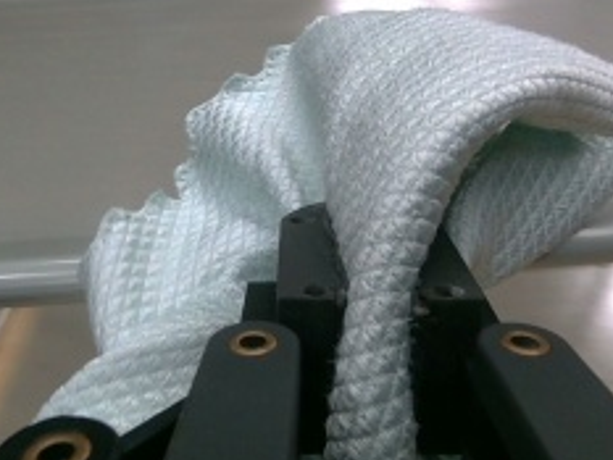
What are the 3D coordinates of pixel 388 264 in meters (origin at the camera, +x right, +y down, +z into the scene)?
(0.012, 0.005, 0.083)

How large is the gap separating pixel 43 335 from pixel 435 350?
35.0cm

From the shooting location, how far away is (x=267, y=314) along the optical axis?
87 millimetres

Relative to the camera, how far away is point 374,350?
0.262ft

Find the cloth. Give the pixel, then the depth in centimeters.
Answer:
[411, 156], 8.5 centimeters

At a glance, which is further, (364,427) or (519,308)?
(519,308)

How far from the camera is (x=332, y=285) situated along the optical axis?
0.083m

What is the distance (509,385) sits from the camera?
64 millimetres

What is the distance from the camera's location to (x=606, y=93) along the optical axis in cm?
9.8

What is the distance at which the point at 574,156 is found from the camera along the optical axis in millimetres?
116

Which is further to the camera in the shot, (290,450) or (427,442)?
(427,442)

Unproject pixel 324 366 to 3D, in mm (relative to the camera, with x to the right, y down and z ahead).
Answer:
(3, 19, 81)

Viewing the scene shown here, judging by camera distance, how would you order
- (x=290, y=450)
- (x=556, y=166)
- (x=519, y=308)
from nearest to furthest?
(x=290, y=450), (x=556, y=166), (x=519, y=308)

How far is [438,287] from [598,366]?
0.992 ft

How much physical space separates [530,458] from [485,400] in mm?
12

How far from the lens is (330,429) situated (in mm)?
80

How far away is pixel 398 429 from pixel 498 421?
0.057 ft

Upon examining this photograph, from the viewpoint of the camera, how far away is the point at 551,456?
54 millimetres
